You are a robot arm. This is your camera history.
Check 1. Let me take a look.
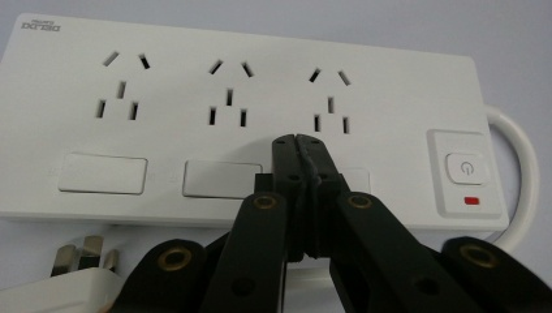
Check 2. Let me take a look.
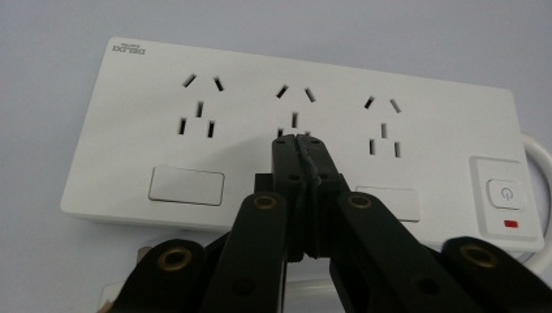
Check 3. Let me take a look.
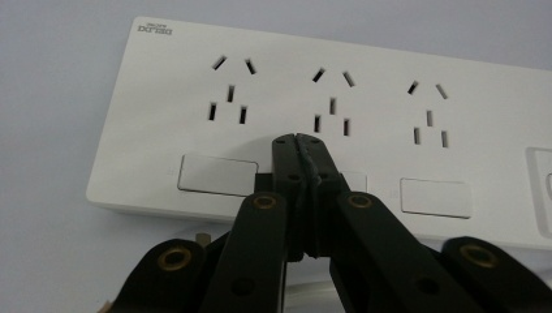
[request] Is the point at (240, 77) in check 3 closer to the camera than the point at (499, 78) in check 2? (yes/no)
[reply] yes
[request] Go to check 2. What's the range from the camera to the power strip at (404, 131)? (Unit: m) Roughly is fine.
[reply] 0.14
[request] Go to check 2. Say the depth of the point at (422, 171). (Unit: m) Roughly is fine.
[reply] 0.13
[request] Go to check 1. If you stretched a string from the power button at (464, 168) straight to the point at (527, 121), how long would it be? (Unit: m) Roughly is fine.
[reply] 0.08
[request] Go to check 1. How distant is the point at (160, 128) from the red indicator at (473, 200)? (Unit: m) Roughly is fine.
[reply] 0.13
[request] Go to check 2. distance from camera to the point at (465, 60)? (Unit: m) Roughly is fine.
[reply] 0.19
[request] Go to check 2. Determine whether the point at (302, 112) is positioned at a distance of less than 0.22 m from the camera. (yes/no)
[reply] yes
